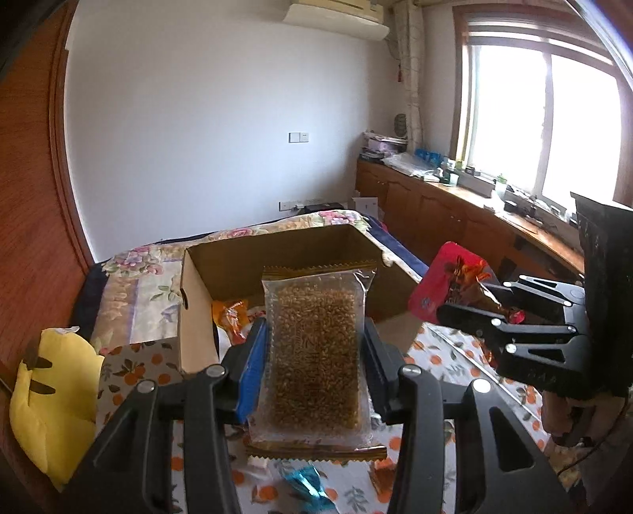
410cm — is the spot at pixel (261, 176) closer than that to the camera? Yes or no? Yes.
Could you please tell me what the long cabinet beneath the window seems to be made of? Wood
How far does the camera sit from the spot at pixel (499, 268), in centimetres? 111.0cm.
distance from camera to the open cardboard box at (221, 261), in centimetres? 39.2cm.
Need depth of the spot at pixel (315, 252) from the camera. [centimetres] 45.8cm.
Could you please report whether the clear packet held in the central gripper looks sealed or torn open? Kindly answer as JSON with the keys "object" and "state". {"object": "clear packet", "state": "sealed"}
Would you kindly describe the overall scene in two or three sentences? A black gripper holds a clear packet of brown, grainy food in a bright room, with a second gripper holding a red package on the right. Behind the packet are a box and a bed with a floral cover, and a yellow plush toy sits on the left. A window lights the room, with a long brown cabinet running below it.
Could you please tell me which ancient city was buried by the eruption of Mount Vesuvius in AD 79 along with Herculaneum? Pompeii
